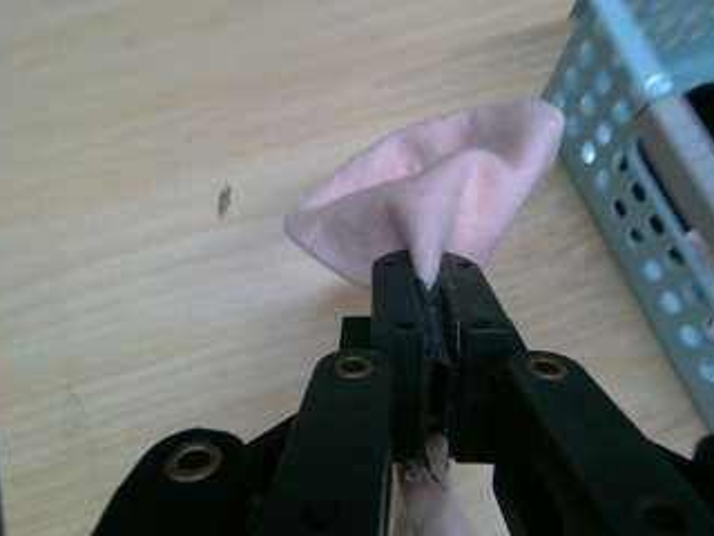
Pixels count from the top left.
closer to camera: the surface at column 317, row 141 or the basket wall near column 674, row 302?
the basket wall near column 674, row 302
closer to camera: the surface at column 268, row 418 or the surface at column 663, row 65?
the surface at column 268, row 418
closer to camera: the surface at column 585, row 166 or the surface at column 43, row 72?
the surface at column 585, row 166
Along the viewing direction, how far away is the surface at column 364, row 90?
10.0 in
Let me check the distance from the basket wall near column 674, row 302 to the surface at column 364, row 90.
7.0 in
